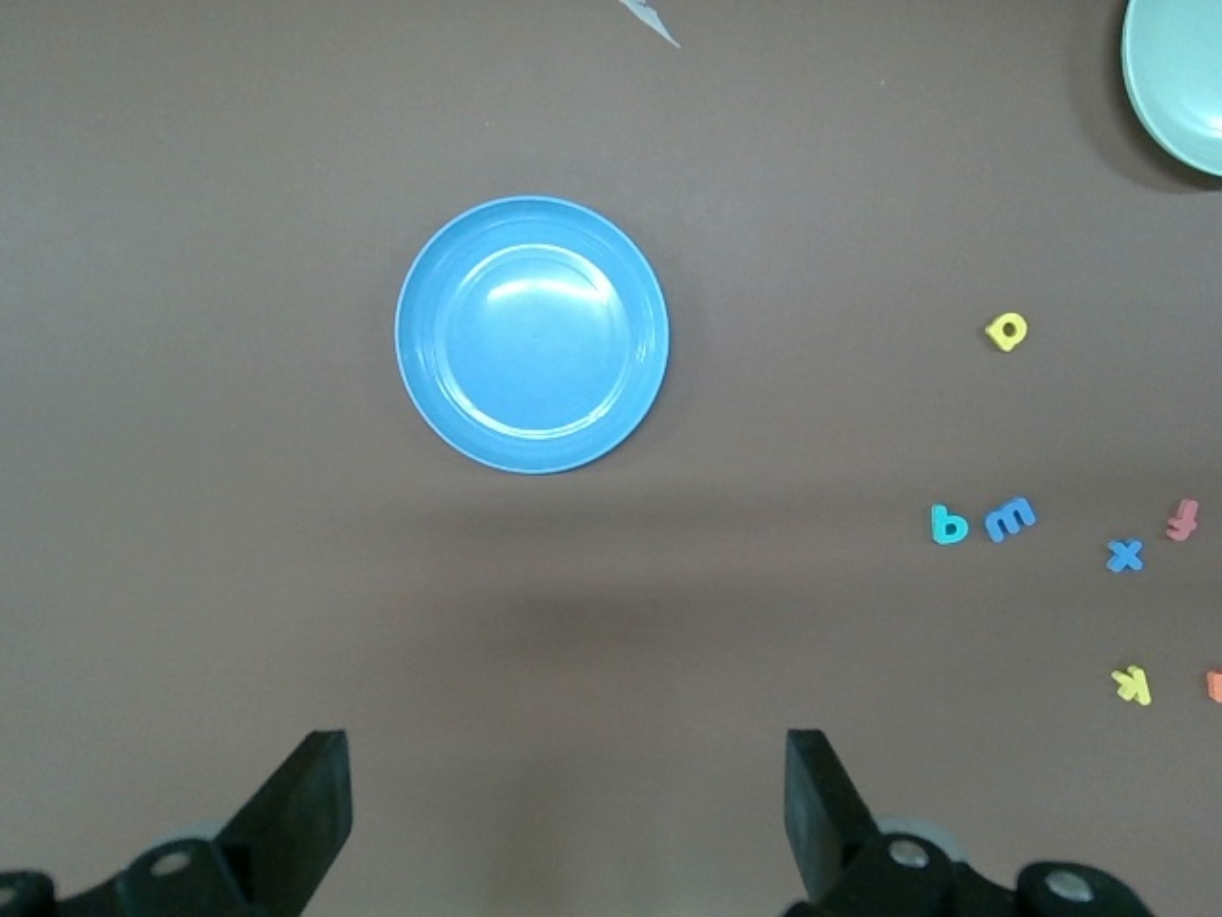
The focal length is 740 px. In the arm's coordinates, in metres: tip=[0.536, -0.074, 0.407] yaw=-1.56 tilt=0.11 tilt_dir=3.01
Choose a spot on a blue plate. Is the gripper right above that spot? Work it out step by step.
Blue plate: pixel (531, 333)
Going straight down, the gripper lands at: (610, 447)
Error right in the picture: about -0.057 m
Error up in the picture: about 0.083 m
Picture right, in the arm's axes = (cos(yaw), sin(yaw)) = (cos(-1.56), sin(-1.56)) = (0.011, -1.000)
Picture up, in the arm's axes = (-sin(yaw), cos(yaw)) = (1.000, 0.011)
Move = error right * picture right + error up * picture up = -0.057 * (0.011, -1.000) + 0.083 * (1.000, 0.011) = (0.082, 0.058) m
New position = tip + move = (0.536, -0.074) + (0.082, 0.058) = (0.618, -0.016) m
Length of the move = sqrt(0.082^2 + 0.058^2) = 0.100 m
Lined up (within 0.02 m)? 0.100 >= 0.02, so no
